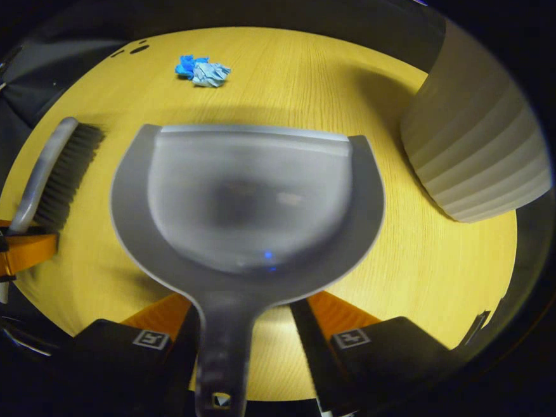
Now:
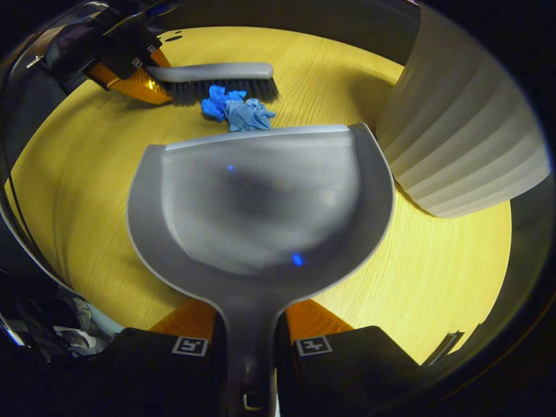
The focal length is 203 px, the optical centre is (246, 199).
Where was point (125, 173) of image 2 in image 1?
hidden
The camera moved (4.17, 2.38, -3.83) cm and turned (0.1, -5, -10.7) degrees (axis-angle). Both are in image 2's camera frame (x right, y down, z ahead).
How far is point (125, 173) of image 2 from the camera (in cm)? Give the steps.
Same point in image 1: hidden, so can't triangulate
Depth ≈ 20.7 cm
